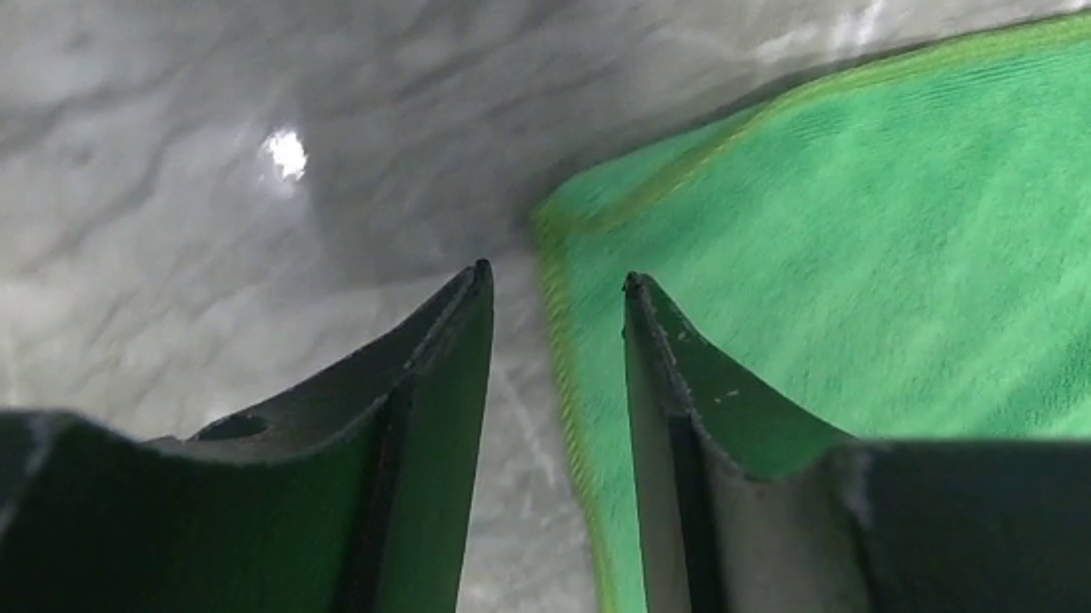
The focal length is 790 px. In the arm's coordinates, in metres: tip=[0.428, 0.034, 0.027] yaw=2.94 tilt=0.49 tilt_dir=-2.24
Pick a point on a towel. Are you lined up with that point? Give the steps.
Towel: pixel (962, 238)
Spot straight below the gripper: (545, 253)
Offset right in the image ~ 0.101 m
Offset up in the image ~ -0.009 m
Image right, in the arm's axes = (cos(yaw), sin(yaw)) = (cos(2.94), sin(2.94)) = (-0.980, 0.200)
Image up, in the arm's axes = (-sin(yaw), cos(yaw)) = (-0.200, -0.980)
Move = offset right * image right + offset up * image up = 0.101 * (-0.980, 0.200) + (-0.009) * (-0.200, -0.980) = (-0.097, 0.029) m
Target = tip + move = (0.428, 0.034) + (-0.097, 0.029) = (0.331, 0.063) m
Distance to move = sqrt((-0.097)**2 + 0.029**2) = 0.101 m
Lined up (within 0.02 m)? 0.101 >= 0.02, so no
